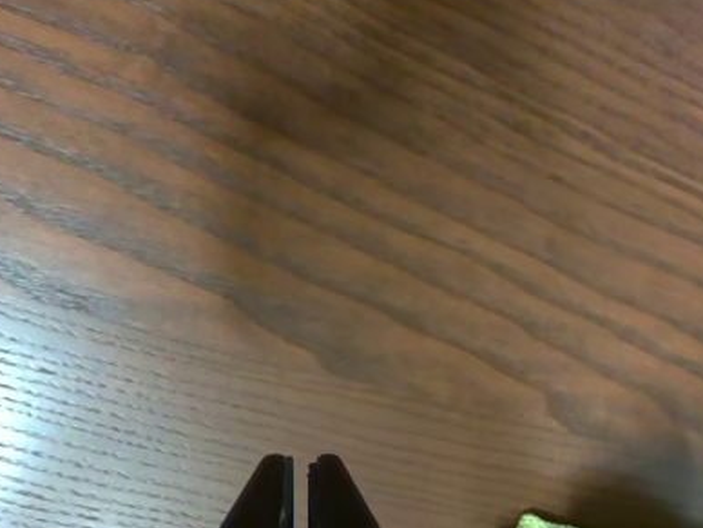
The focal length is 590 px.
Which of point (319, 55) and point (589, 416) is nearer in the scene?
point (319, 55)

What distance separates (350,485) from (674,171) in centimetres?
17.2

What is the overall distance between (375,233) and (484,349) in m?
0.05

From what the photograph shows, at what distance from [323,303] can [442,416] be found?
2.18 inches

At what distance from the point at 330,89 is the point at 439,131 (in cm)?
3.5

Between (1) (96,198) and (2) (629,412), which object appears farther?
(2) (629,412)

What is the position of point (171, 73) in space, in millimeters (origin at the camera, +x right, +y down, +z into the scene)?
(-47, -50, 151)

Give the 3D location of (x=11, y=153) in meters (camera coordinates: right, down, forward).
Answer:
(-0.087, -0.028, 0.143)

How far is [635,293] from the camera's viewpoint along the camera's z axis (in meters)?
0.20

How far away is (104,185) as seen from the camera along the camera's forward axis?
0.494 feet

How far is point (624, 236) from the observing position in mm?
200

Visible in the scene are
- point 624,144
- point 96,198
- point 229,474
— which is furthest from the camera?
point 624,144

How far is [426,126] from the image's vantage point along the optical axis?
0.17 metres

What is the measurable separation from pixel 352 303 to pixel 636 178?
10.2 cm

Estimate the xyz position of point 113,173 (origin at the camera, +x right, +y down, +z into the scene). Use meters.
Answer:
(-0.063, -0.024, 0.151)

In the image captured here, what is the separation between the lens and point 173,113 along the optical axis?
0.15 meters

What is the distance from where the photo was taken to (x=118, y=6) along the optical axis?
0.14 m

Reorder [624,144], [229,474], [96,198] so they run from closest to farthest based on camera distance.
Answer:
1. [96,198]
2. [229,474]
3. [624,144]

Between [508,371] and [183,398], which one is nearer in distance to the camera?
[183,398]

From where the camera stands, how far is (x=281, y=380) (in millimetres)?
173

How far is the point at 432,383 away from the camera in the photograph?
7.39 inches

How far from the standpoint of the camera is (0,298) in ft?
0.48

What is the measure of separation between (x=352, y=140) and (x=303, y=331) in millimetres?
57
